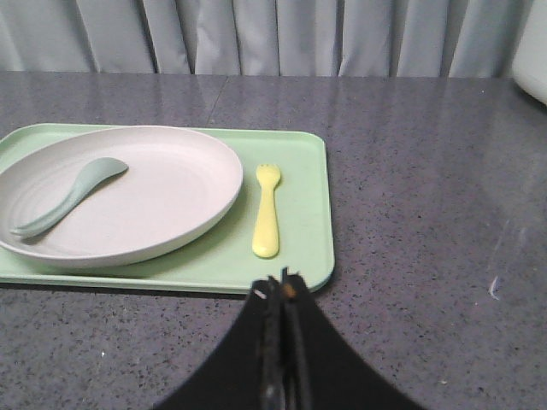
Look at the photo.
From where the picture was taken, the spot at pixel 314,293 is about 12.2 in away.
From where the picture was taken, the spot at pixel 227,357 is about 3.0 in away.
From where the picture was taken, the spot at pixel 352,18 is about 27.2 in away.
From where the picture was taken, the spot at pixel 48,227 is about 14.3 in away.
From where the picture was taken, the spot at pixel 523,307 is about 11.8 in away.
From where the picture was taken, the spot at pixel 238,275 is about 12.7 in away.
